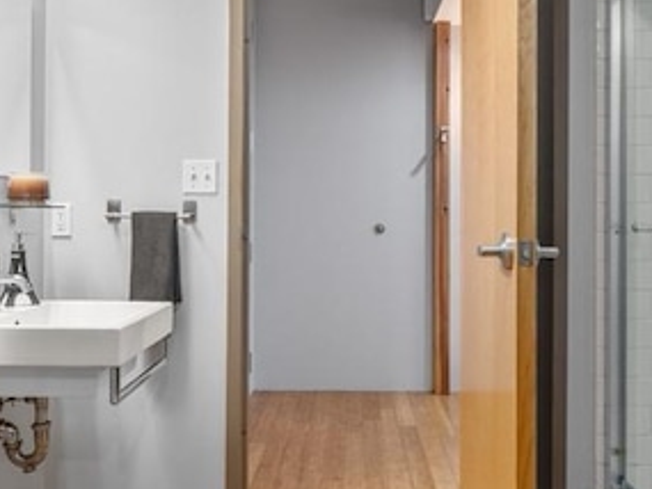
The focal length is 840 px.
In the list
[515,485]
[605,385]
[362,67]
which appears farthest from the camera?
[362,67]

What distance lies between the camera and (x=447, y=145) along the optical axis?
4.76 m

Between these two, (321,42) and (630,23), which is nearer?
(630,23)

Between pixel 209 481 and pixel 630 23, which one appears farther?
pixel 209 481

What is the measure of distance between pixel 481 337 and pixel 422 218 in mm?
2641

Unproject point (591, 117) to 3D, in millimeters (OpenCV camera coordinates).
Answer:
(685, -328, 2147)

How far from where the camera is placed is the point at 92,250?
2.82 m

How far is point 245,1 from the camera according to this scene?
2808 millimetres

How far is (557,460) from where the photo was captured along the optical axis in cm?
221

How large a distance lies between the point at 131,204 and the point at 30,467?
2.91 feet

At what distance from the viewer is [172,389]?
110 inches

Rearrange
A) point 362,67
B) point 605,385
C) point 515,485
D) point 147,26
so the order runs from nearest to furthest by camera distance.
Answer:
point 515,485
point 605,385
point 147,26
point 362,67

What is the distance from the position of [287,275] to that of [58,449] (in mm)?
2223

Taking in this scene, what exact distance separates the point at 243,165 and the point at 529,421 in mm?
1370

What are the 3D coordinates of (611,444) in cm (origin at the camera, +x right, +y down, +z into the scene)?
(73, 51, 213)

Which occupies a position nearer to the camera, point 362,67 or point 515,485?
point 515,485

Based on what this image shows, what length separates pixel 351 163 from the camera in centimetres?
485

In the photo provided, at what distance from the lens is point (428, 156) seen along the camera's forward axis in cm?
482

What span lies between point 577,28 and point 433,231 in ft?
8.81

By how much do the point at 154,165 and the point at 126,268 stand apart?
0.35m

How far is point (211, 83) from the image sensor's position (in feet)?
9.15

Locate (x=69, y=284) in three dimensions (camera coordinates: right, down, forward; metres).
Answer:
(-0.86, 0.13, 2.83)

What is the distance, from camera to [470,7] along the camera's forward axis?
7.97 ft
